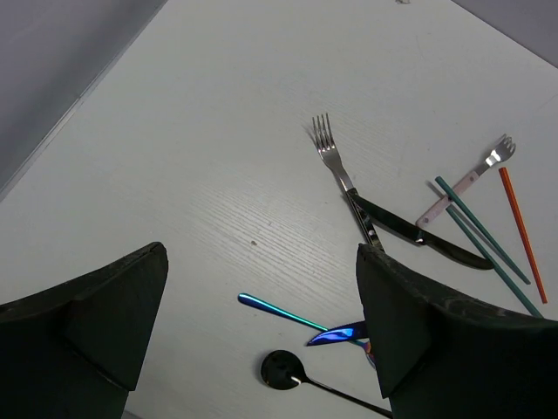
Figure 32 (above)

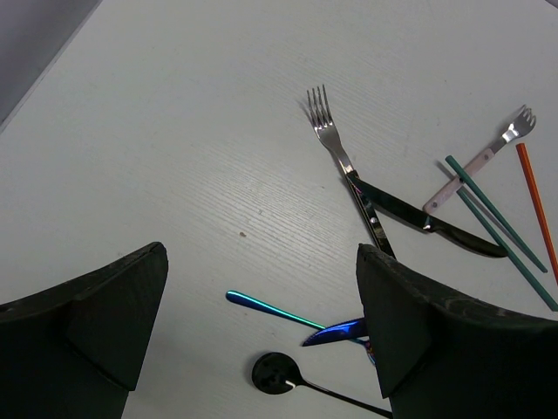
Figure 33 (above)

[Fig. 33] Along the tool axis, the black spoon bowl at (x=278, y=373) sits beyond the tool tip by 0.5 centimeters.
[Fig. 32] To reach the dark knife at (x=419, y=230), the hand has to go right.
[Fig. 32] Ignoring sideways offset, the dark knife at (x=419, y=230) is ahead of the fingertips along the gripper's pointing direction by 17.1 centimeters.
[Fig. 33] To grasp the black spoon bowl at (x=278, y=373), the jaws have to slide right.
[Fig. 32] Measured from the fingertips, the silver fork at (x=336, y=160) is 30.4 centimeters away.
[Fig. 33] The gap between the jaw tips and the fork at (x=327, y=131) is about 26.5 centimeters.
